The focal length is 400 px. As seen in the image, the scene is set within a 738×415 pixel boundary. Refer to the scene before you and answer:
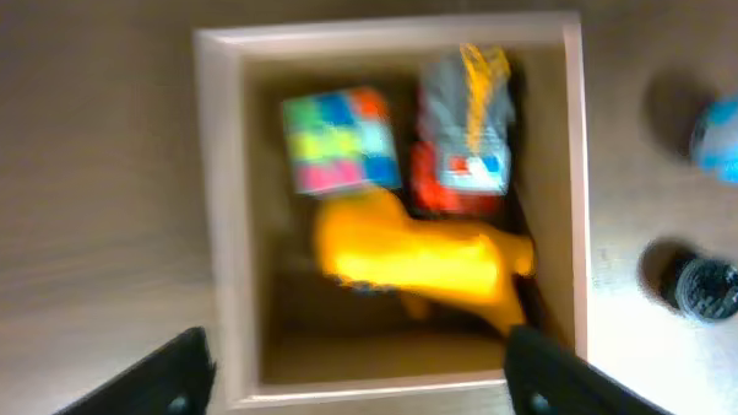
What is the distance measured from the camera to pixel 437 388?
8.27 inches

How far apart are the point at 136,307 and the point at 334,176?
0.188 m

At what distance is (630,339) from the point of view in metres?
0.317

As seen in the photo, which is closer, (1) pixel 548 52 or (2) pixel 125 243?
(1) pixel 548 52

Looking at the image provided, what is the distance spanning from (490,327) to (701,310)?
16.0cm

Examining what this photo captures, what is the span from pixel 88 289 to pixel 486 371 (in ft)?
0.931

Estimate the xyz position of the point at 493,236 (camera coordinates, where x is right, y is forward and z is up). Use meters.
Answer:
(0.077, 0.247, -0.018)

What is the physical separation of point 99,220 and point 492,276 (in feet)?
0.916

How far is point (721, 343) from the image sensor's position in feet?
1.056

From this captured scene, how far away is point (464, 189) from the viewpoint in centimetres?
24.7

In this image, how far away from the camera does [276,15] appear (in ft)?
0.945

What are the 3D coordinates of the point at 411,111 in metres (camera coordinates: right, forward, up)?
(0.031, 0.295, 0.071)

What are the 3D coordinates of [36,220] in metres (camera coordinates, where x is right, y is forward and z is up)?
(-0.245, 0.286, -0.009)

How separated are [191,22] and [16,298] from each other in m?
0.241

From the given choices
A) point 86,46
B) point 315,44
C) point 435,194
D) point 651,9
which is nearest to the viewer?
point 315,44

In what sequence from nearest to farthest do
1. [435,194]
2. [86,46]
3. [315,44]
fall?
[315,44]
[435,194]
[86,46]

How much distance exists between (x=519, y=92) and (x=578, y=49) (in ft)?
0.191

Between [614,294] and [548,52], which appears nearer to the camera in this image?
[548,52]

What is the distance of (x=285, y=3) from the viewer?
288 mm

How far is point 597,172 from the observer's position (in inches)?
12.14

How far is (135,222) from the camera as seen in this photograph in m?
0.291

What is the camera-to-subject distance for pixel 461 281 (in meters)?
0.242

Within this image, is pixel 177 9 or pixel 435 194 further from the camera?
pixel 177 9
